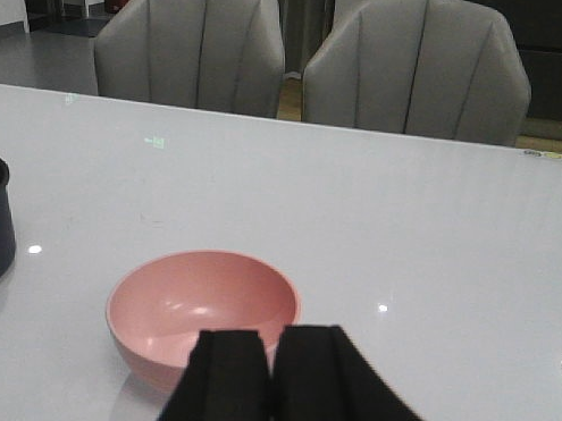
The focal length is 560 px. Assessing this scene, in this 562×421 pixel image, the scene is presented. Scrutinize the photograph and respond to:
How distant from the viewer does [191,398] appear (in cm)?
8.7

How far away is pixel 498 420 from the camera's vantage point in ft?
1.279

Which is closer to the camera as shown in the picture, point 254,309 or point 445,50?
point 254,309

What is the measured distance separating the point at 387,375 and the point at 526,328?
14.4cm

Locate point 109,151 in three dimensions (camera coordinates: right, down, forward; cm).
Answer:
(-23.8, -8.2, 76.8)

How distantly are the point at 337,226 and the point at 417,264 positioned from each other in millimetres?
101

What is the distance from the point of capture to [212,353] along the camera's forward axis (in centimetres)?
10.0

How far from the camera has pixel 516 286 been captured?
0.540 m

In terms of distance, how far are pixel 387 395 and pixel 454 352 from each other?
0.390 metres

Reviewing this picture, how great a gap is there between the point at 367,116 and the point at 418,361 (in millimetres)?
949

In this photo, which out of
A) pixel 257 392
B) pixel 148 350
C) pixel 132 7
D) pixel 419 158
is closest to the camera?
pixel 257 392

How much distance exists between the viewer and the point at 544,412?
15.74 inches

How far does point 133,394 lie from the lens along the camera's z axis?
0.382 metres

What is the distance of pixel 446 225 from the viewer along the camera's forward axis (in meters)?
0.640

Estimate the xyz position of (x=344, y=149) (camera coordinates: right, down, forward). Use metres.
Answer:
(0.094, -0.091, 0.835)

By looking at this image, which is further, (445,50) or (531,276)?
(445,50)

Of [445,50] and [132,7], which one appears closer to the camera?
[445,50]

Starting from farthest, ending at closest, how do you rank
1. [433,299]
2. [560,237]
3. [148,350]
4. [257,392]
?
[560,237] → [433,299] → [148,350] → [257,392]

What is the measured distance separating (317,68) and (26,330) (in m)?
0.944

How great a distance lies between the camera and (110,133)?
0.831 m

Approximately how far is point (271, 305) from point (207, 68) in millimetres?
1105

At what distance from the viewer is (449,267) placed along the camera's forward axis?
56.2cm

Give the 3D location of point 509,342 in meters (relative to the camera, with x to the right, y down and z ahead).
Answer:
(0.186, 0.108, 0.466)
